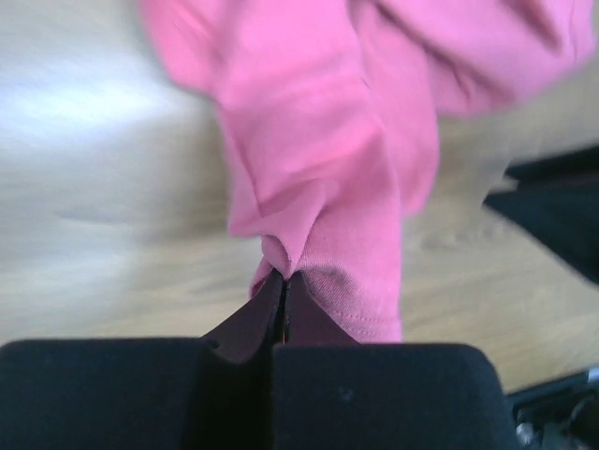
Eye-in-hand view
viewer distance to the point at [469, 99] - 0.28 m
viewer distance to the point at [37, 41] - 0.20 m
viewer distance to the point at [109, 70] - 0.21 m
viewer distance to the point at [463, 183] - 0.31 m
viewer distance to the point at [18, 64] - 0.20 m
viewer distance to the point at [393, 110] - 0.26 m
